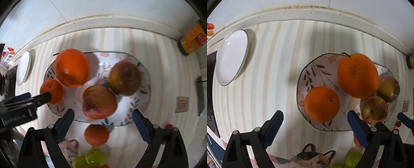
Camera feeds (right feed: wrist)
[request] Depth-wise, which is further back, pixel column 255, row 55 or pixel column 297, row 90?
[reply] Pixel column 255, row 55.
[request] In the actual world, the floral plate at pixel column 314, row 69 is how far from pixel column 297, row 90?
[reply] 2.0 inches.
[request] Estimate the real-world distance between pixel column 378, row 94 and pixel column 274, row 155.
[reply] 13.0 inches.
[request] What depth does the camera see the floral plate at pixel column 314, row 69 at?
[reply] 6.7 inches.
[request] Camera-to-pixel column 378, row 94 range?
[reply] 6.4 inches.
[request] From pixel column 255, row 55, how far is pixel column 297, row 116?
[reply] 7.2 inches.
